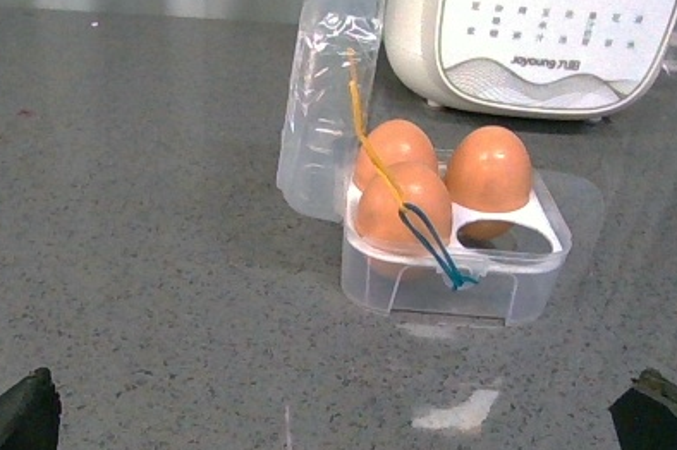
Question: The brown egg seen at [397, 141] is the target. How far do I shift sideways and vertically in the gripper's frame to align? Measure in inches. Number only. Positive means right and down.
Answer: 2.0, 2.0

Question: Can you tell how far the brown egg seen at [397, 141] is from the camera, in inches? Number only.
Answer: 13.0

